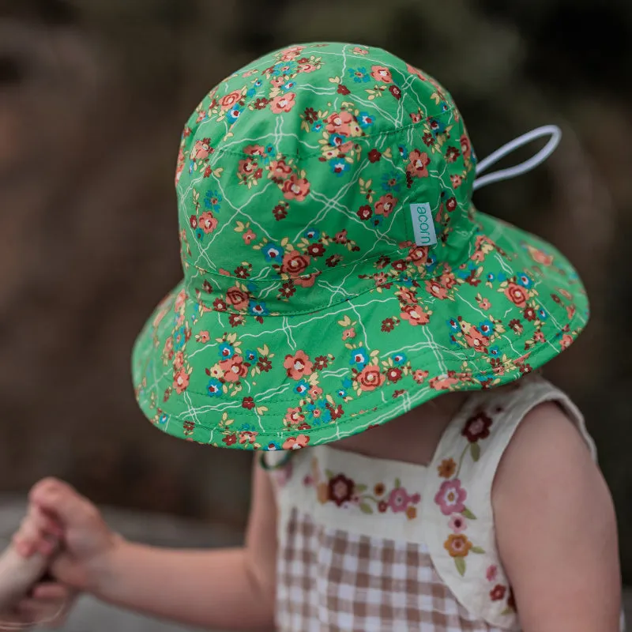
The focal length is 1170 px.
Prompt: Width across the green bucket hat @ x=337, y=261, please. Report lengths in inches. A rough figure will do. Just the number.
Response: 10

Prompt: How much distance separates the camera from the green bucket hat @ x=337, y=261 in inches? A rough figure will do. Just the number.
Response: 27

